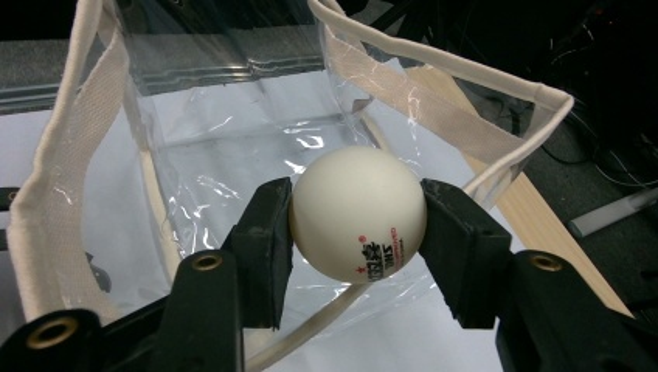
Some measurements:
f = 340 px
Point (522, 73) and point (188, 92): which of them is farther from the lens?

Point (522, 73).

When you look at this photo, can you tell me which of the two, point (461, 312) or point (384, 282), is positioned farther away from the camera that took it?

Point (384, 282).

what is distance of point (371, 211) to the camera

7.9 centimeters.

